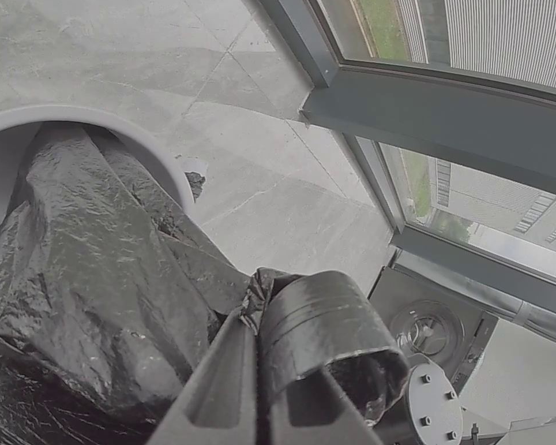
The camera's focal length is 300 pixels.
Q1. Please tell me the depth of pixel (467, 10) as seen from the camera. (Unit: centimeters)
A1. 36.1 centimeters

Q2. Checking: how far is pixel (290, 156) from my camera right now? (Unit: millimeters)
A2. 709 millimeters

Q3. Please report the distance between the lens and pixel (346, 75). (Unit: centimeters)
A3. 63.1 centimeters

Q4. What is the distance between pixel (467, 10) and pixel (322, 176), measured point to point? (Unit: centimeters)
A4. 56.8 centimeters

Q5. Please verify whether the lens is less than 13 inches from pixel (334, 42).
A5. no

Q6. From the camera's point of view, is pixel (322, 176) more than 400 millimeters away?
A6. yes

